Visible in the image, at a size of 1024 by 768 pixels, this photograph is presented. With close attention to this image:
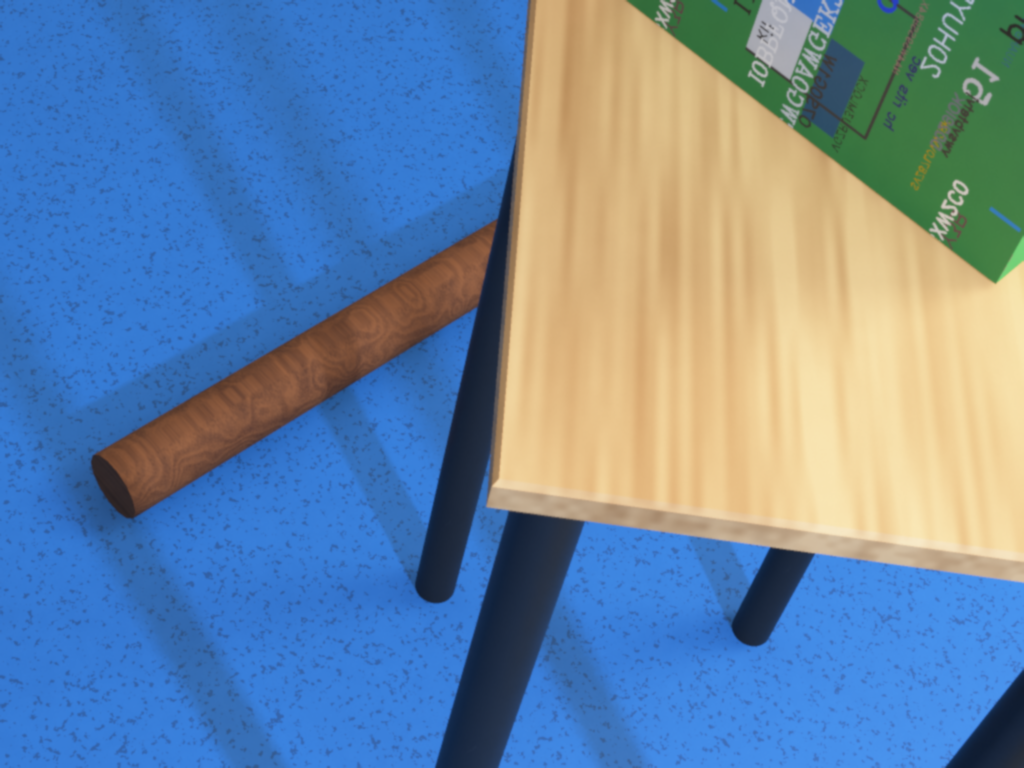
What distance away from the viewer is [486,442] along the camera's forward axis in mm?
536

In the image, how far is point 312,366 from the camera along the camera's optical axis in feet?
2.066

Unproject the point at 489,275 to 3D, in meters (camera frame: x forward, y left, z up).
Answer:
(0.480, 0.006, 0.029)

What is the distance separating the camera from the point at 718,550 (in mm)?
639

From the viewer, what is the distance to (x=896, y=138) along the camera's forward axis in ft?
1.087

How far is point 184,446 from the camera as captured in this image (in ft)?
1.973

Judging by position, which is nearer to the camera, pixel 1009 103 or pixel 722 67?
pixel 1009 103

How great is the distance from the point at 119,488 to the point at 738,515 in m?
0.346

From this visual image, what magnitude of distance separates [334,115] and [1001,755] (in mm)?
446

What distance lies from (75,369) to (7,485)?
54 millimetres

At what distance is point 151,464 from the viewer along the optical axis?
59.5 centimetres

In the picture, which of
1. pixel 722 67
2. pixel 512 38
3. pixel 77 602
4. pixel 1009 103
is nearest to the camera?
pixel 1009 103

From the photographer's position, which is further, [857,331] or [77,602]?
[77,602]

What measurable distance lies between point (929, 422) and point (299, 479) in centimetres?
35.2

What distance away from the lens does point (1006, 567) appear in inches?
11.75

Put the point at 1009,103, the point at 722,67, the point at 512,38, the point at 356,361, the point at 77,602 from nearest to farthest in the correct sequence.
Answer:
the point at 1009,103 < the point at 722,67 < the point at 77,602 < the point at 356,361 < the point at 512,38

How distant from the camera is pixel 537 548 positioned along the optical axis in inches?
12.67

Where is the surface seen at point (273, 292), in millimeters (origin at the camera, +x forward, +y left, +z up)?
(678, 90, 34)

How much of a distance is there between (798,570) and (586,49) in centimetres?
26.9

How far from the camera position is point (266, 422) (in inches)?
24.43

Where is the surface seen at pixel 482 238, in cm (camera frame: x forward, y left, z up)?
(67.8, 1.1, 5.5)

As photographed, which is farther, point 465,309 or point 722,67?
point 465,309

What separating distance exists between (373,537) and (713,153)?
306 mm
